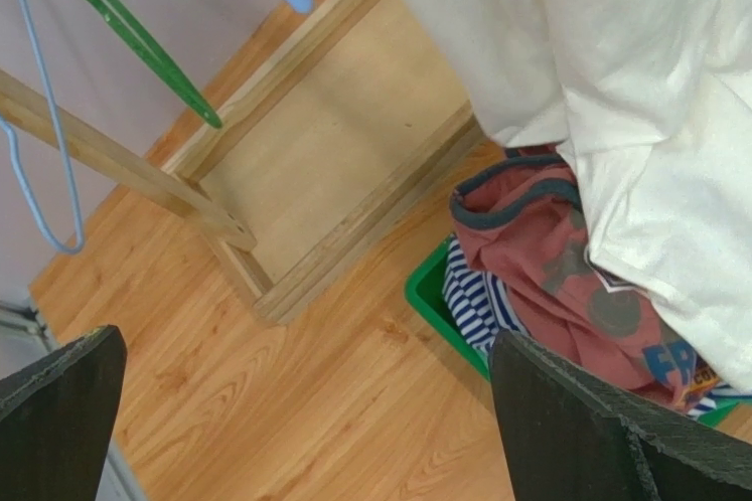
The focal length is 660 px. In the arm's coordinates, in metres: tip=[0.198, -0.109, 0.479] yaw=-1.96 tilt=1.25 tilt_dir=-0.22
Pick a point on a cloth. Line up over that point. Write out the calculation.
Cloth: at (585, 313)
Spot straight below the gripper: (556, 451)
Offset right in the picture ≈ 0.045 m
Offset up in the picture ≈ 0.072 m
Picture right, in the arm's axes = (cos(yaw), sin(yaw)) = (cos(-1.96), sin(-1.96)) = (-0.379, -0.925)
Picture up, in the arm's axes = (-sin(yaw), cos(yaw)) = (0.925, -0.379)
Move = offset right * picture right + offset up * picture up = 0.045 * (-0.379, -0.925) + 0.072 * (0.925, -0.379) = (0.050, -0.069) m
New position = tip + move = (0.198, -0.109) + (0.050, -0.069) = (0.248, -0.178) m
Length of the move = sqrt(0.050^2 + (-0.069)^2) = 0.085 m
Lined up to begin with (within 0.02 m)? 0.085 >= 0.02, so no
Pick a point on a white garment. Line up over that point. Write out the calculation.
White garment: at (688, 147)
Spot straight below the gripper: (556, 451)
Offset right in the picture ≈ 0.111 m
Offset up in the picture ≈ 0.148 m
Picture right, in the arm's axes = (cos(yaw), sin(yaw)) = (cos(-1.96), sin(-1.96)) = (-0.379, -0.925)
Picture up, in the arm's axes = (-sin(yaw), cos(yaw)) = (0.925, -0.379)
Move = offset right * picture right + offset up * picture up = 0.111 * (-0.379, -0.925) + 0.148 * (0.925, -0.379) = (0.095, -0.159) m
New position = tip + move = (0.198, -0.109) + (0.095, -0.159) = (0.293, -0.268) m
Length of the move = sqrt(0.095^2 + (-0.159)^2) = 0.185 m
Lined up to begin with (within 0.02 m)? 0.185 >= 0.02, so no
